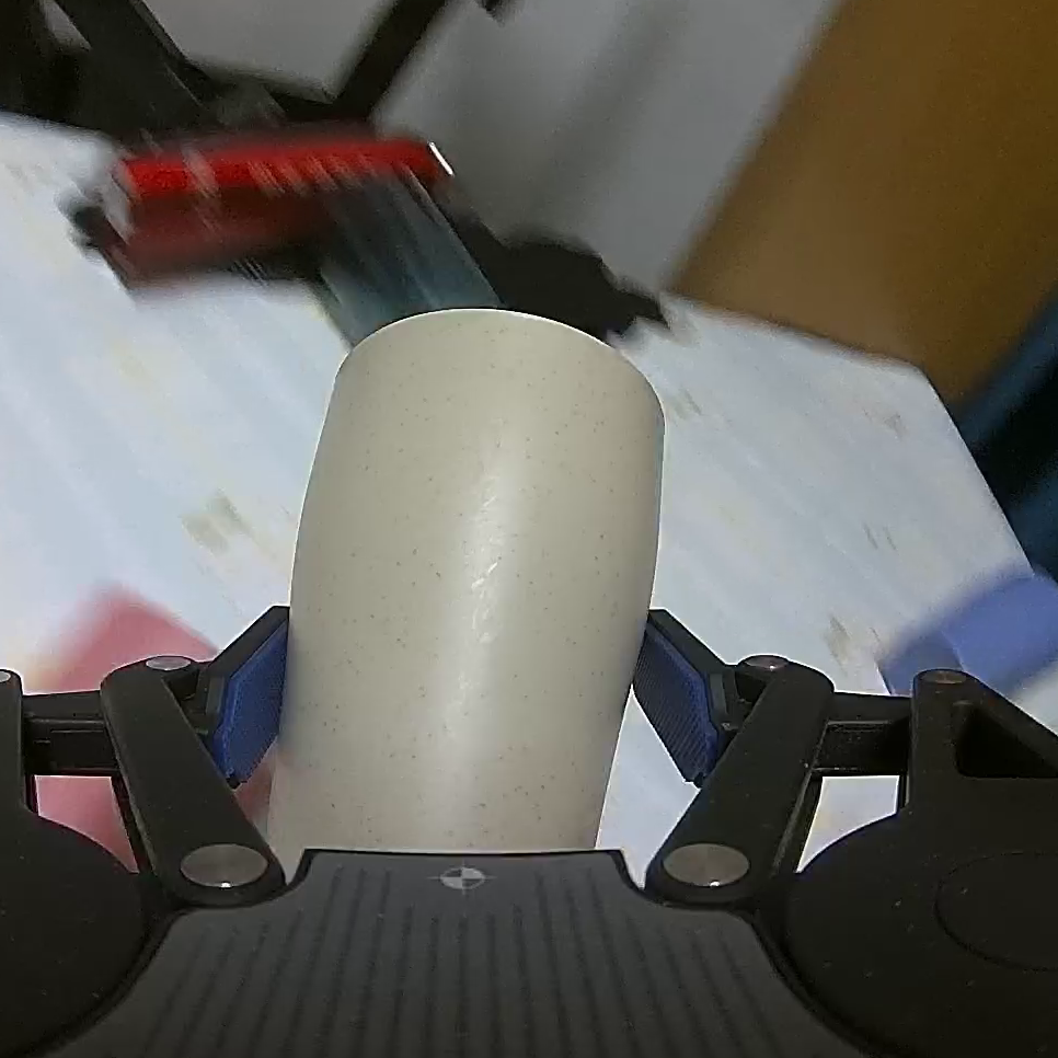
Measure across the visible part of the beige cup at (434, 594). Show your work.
Physical span ≈ 5.9 cm
Opposite edges: (293, 580), (644, 615)
Span in pixels = sqrt((644 - 293)^2 + (615 - 580)^2) = 353 px
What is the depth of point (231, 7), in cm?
95.4
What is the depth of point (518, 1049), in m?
0.041
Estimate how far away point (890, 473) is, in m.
0.507
